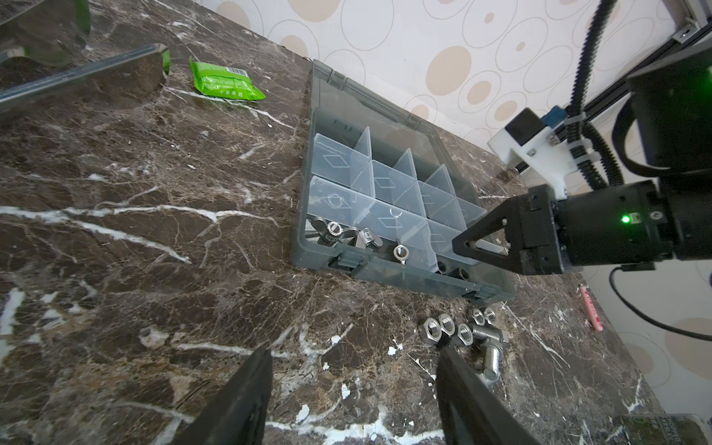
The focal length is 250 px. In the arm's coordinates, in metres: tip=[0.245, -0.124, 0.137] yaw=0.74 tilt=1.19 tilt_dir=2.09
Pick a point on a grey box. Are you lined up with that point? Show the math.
Grey box: at (385, 275)
Spot straight below the gripper: (264, 400)
Offset right in the picture ≈ 0.099 m
Offset up in the picture ≈ 0.105 m
Picture right, in the arm's axes = (cos(yaw), sin(yaw)) = (cos(0.74), sin(0.74)) = (0.738, 0.674)
Picture up, in the arm's axes = (-sin(yaw), cos(yaw)) = (-0.674, 0.738)
Move = offset right * picture right + offset up * picture up = 0.099 * (0.738, 0.674) + 0.105 * (-0.674, 0.738) = (0.002, 0.144) m
New position = tip + move = (0.245, -0.124) + (0.002, 0.144) = (0.247, 0.020) m
Length of the move = sqrt(0.002^2 + 0.144^2) = 0.144 m
Lined up (within 0.02 m)? 0.144 >= 0.02, so no
